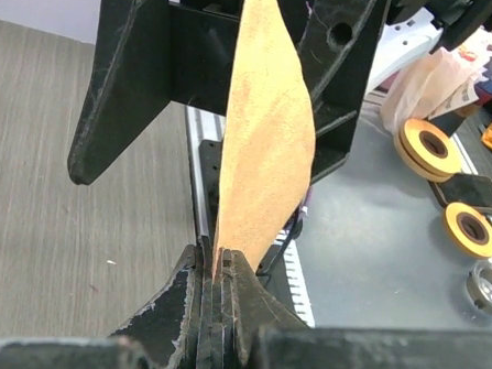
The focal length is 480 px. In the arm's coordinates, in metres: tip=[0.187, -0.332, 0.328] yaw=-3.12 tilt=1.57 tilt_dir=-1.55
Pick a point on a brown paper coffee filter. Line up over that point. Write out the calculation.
Brown paper coffee filter: at (266, 159)
Spot straight below the gripper: (213, 254)
Error right in the image ≈ 0.008 m
Error up in the image ≈ 0.021 m
Image right, in the arm's axes = (cos(yaw), sin(yaw)) = (cos(-3.12), sin(-3.12)) = (-1.000, -0.022)
Image up, in the arm's axes = (-sin(yaw), cos(yaw)) = (0.022, -1.000)
Move = error right · image right + error up · image up = 0.008 · (-1.000, -0.022) + 0.021 · (0.022, -1.000) = (-0.008, -0.021) m
Target = tip + move = (0.187, -0.332) + (-0.008, -0.021) = (0.179, -0.353) m
Length of the move = √((-0.008)² + (-0.021)²) = 0.022 m
Already lined up (within 0.02 m)? 0.022 ≥ 0.02, so no
